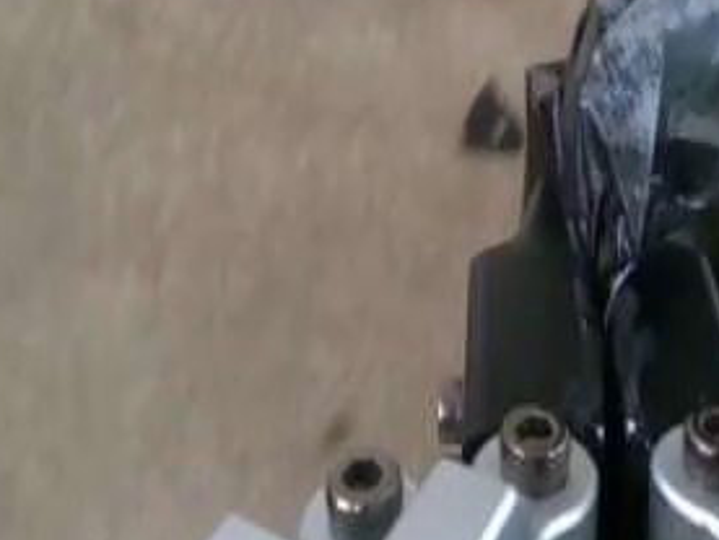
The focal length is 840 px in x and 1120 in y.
### What's the z-distance of the surface at (260, 432) from the camera in cm? Number only.
49.5

### Which is nearest the camera out of the surface at (603, 144) and the surface at (356, 76)?
surface at (603, 144)

### How far back from the lens is the surface at (320, 315) in cm? Number only.
52.7

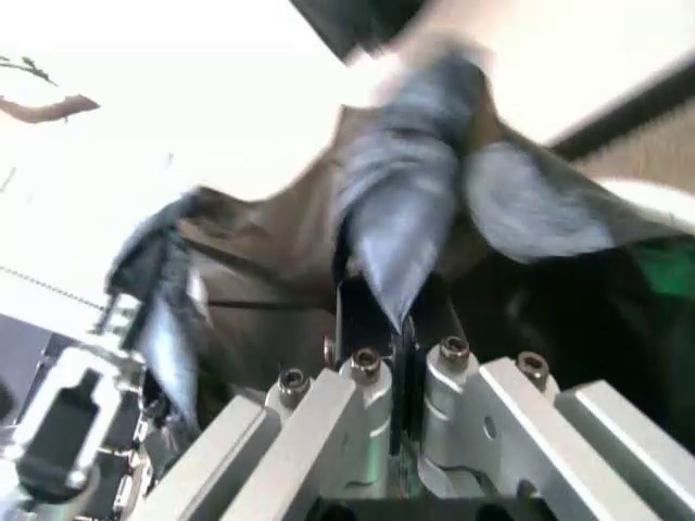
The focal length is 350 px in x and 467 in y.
### What's the z-distance of the surface at (355, 23) from the camera in cm? Number only.
38.6

### Which is nearest the camera out of the surface at (615, 122) and the surface at (139, 348)?
surface at (139, 348)

### How far back from the lens is the surface at (33, 467) in cm? Number only.
21.3

